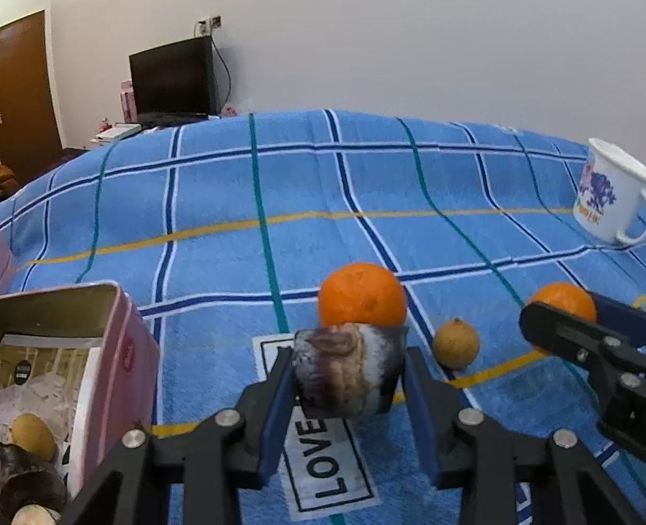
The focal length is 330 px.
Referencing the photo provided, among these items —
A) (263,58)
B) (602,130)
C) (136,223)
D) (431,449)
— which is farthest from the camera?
(263,58)

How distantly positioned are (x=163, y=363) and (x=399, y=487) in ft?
0.44

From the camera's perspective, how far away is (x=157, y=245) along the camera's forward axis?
23.7cm

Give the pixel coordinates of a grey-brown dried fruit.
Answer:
[345,371]

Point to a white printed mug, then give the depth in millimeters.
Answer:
(611,196), 231 millimeters

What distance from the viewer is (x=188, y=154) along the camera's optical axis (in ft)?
0.89

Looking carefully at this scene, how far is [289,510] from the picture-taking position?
0.334 ft

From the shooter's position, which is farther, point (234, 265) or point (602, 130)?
point (602, 130)

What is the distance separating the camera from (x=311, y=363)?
0.353 feet

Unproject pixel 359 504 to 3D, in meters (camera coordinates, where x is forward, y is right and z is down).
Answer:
(0.103, 0.013, 0.098)

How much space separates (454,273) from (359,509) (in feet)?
0.54

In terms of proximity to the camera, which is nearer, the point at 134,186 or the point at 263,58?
the point at 134,186

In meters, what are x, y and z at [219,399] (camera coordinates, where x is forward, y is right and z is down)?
(0.142, -0.052, 0.066)

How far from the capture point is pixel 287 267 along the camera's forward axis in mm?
218

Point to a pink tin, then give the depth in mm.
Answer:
(131, 352), 127 mm

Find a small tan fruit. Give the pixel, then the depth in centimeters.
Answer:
(457, 343), 14.7 centimeters

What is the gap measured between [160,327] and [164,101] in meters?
1.92

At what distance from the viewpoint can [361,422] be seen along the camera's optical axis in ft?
0.44

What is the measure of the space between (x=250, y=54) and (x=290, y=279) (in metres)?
1.58

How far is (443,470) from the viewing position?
60 mm

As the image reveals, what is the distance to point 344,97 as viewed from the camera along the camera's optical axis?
50.34 inches
